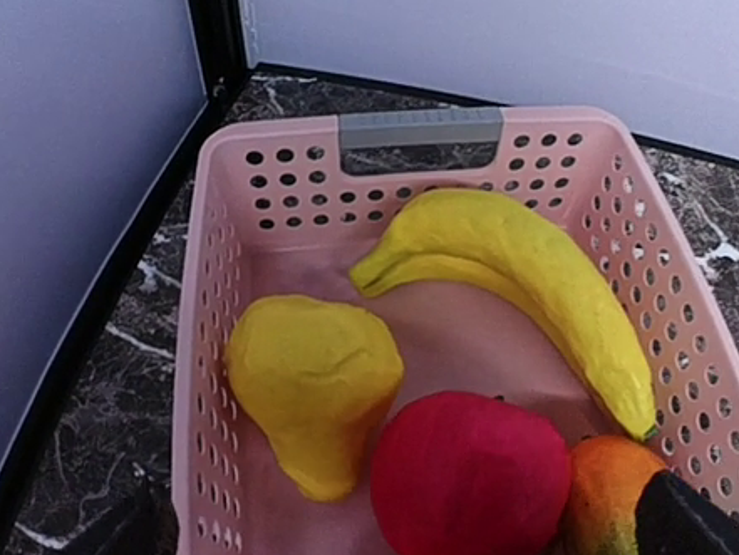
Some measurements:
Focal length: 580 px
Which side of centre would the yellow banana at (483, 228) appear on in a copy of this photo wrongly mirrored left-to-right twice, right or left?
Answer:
right
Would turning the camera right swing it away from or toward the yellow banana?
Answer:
toward
